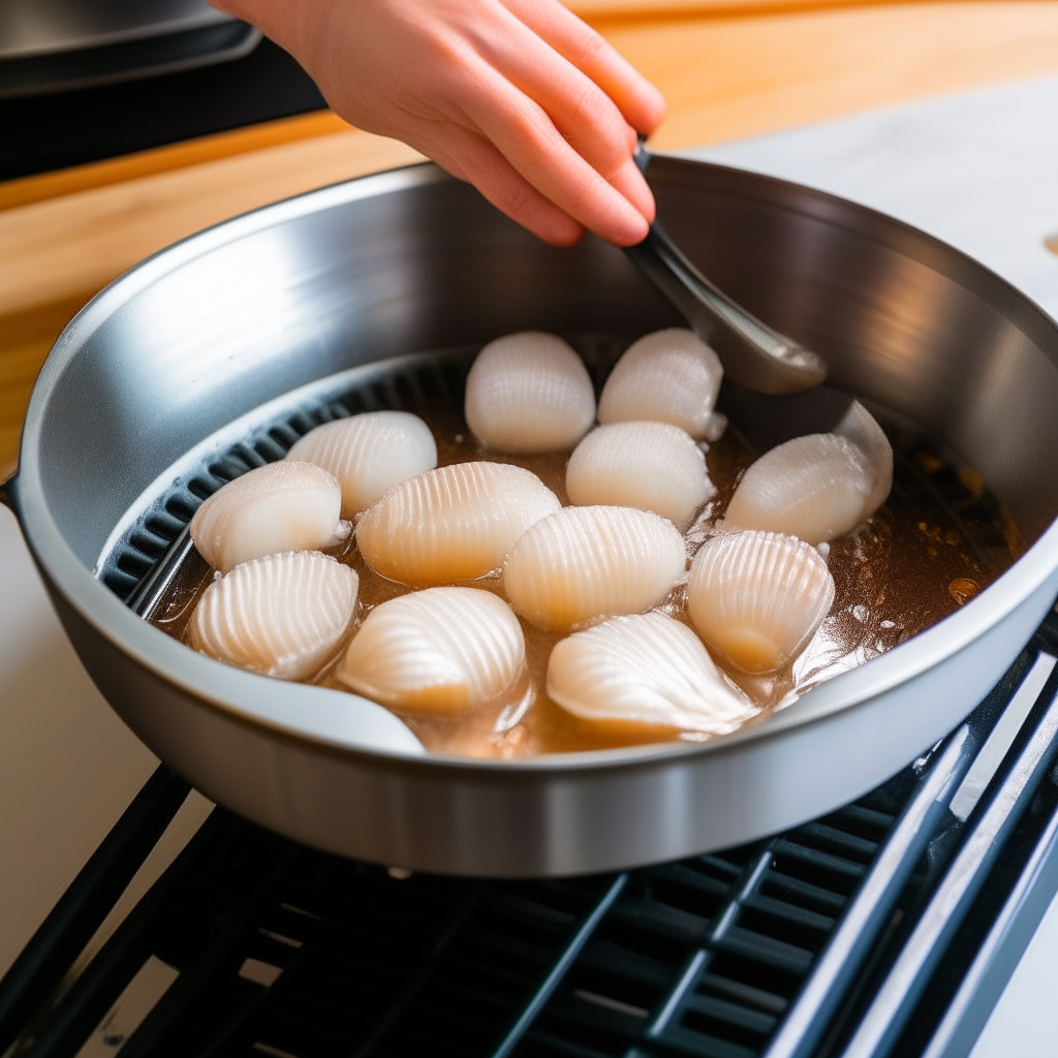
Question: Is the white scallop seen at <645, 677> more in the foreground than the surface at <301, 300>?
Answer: yes

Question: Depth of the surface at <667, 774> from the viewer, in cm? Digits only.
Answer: 40.8

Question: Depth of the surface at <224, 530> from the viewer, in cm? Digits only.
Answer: 54.5

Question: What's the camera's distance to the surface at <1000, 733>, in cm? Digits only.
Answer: 51.4

